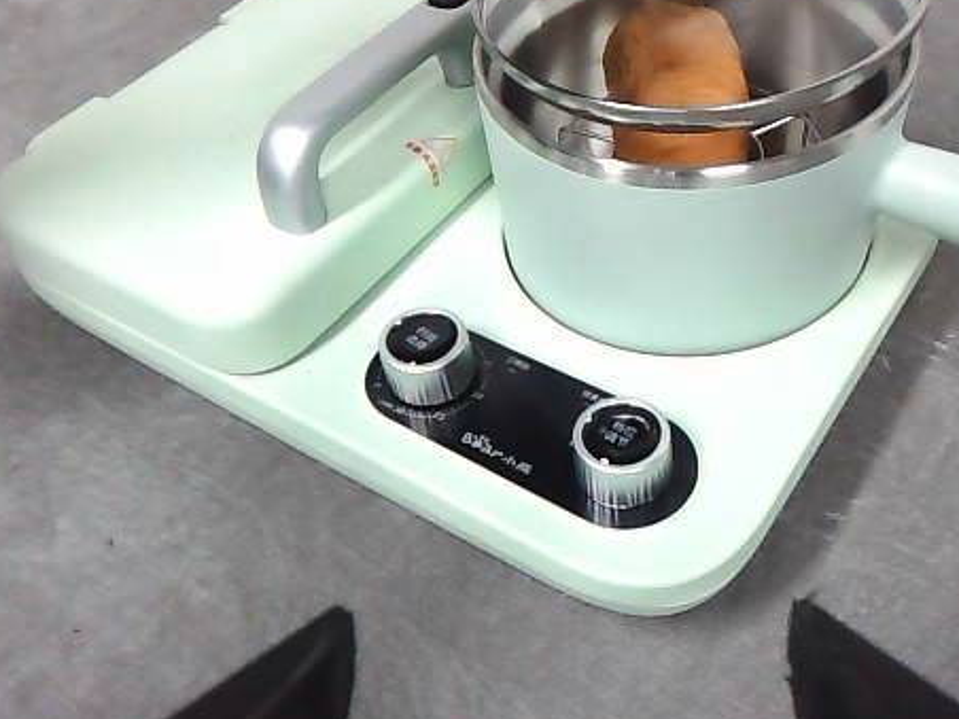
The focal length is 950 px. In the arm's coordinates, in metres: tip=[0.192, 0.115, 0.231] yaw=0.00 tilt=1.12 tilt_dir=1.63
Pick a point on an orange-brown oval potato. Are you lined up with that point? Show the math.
Orange-brown oval potato: at (677, 79)
Going straight down, the gripper lands: below the picture
Error right in the picture ~ 0.030 m
Error up in the picture ~ 0.250 m
Picture right, in the arm's axes = (cos(yaw), sin(yaw)) = (cos(0.00), sin(0.00)) = (1.000, 0.000)
Picture up, in the arm's axes = (-sin(yaw), cos(yaw)) = (0.000, 1.000)
Move = error right * picture right + error up * picture up = 0.030 * (1.000, 0.000) + 0.250 * (0.000, 1.000) = (0.030, 0.250) m
Goal = tip + move = (0.192, 0.115) + (0.030, 0.250) = (0.222, 0.365) m
Length of the move = sqrt(0.030**2 + 0.250**2) = 0.252 m
Lined up (within 0.02 m)? 0.252 >= 0.02, so no
